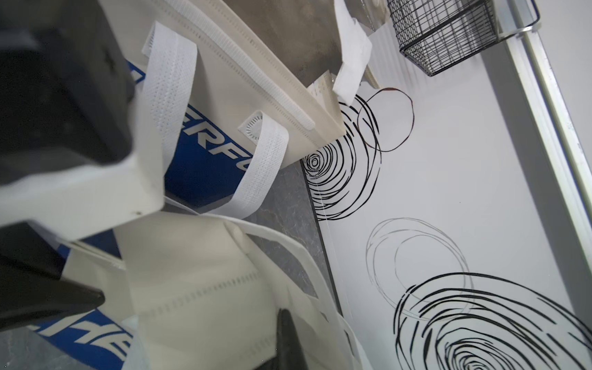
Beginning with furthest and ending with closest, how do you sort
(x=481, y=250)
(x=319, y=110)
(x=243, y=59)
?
(x=481, y=250) > (x=319, y=110) > (x=243, y=59)

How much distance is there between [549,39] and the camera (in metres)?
0.362

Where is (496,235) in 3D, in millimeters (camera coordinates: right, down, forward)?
(334, 80, 419)

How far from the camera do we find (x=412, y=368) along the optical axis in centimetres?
52.1

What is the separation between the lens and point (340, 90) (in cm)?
16.4

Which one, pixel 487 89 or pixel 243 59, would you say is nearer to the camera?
pixel 243 59

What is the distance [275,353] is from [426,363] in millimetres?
598

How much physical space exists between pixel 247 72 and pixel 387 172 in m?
0.429

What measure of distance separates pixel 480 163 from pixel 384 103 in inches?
7.83

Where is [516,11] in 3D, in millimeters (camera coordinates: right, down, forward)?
(296, -218, 345)

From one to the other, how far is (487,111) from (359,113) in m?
0.221

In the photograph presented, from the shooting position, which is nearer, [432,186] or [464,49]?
[464,49]

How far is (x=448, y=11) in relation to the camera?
1.301 feet

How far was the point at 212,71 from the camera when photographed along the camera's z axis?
16.3 cm

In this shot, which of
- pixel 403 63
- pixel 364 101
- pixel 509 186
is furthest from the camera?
pixel 364 101

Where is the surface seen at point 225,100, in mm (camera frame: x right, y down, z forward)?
(-57, -63, 181)

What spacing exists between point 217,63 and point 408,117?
430 mm

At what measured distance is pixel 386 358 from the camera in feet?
1.813

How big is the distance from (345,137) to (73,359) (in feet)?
1.869

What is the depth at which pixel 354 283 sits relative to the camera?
1.923ft

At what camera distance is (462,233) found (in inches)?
17.62

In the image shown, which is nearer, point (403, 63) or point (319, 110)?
point (319, 110)

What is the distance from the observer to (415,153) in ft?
1.585
